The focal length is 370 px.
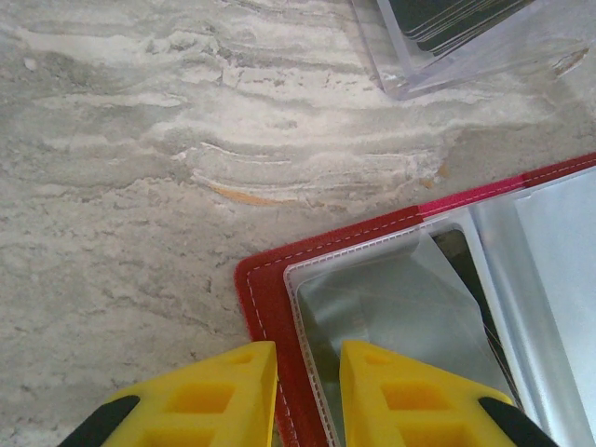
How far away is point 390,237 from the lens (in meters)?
0.107

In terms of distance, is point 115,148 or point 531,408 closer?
point 115,148

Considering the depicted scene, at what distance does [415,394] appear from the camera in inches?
2.75

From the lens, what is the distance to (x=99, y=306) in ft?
0.283

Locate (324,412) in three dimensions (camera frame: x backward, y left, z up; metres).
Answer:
(-0.097, -0.006, -0.050)

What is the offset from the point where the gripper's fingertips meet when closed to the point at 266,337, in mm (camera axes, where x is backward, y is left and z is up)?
(-2, 11, 5)

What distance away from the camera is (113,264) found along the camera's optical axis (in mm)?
88

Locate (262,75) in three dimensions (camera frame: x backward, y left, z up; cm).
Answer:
(-10.2, 1.1, 4.2)

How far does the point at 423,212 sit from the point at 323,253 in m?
0.034

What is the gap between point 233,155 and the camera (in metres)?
0.098

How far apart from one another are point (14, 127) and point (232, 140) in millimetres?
50

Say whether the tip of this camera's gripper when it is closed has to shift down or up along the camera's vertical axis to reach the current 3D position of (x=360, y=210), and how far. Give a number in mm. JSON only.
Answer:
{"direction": "up", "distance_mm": 39}

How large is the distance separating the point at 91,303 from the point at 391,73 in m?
0.106

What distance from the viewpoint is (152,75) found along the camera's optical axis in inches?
3.69

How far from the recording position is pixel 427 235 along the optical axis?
0.359 ft

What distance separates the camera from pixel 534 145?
12.9 cm

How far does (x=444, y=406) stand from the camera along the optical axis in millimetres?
62

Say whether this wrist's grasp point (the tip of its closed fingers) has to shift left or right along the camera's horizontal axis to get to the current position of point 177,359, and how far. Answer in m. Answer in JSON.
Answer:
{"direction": "left", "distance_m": 0.032}

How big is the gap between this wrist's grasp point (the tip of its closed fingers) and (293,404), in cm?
1.3

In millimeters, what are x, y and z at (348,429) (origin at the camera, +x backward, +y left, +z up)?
(-77, -10, -44)

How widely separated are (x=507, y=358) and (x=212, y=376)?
8.9 centimetres

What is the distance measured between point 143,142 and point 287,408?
78 mm

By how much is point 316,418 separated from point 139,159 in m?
0.081
